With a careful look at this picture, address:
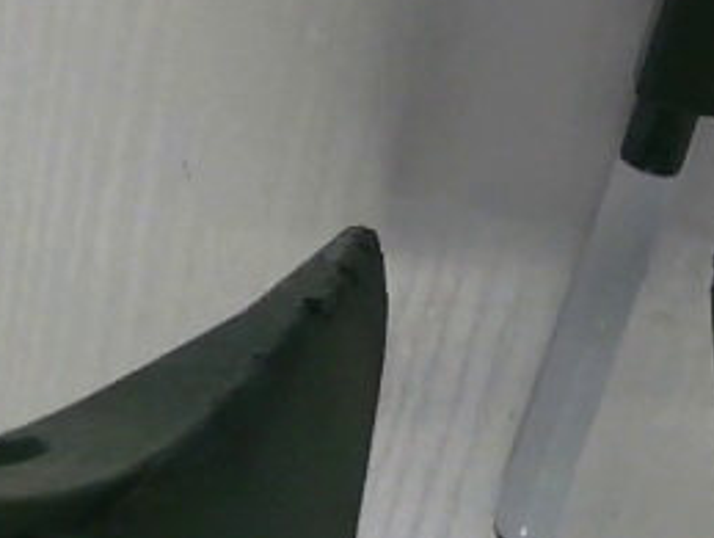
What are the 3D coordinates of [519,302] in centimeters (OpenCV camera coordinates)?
(2.5, 0.5, 16.4)

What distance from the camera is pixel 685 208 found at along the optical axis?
151mm

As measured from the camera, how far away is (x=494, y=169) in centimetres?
15.5

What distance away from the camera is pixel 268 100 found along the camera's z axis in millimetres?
157

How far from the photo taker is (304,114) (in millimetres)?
157

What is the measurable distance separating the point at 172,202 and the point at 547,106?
0.058 meters

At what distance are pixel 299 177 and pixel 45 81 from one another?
0.128ft

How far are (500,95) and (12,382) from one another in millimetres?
94

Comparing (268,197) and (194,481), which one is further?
(268,197)

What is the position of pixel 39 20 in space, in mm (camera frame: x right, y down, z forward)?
(-44, -36, 159)

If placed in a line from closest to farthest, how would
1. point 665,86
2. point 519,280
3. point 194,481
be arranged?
point 194,481 → point 665,86 → point 519,280

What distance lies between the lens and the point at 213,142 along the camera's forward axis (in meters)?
0.162

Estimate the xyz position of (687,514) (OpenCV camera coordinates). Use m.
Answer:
(0.054, 0.040, 0.175)

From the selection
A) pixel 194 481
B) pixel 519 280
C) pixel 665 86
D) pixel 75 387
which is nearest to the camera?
pixel 194 481

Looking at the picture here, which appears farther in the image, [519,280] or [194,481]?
[519,280]

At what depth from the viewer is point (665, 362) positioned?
163mm

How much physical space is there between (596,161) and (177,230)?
6.4cm

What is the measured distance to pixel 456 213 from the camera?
15.9cm

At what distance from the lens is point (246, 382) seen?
95 mm

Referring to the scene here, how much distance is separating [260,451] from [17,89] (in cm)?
9.5

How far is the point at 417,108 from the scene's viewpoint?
0.153 m

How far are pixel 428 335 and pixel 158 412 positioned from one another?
0.084 metres
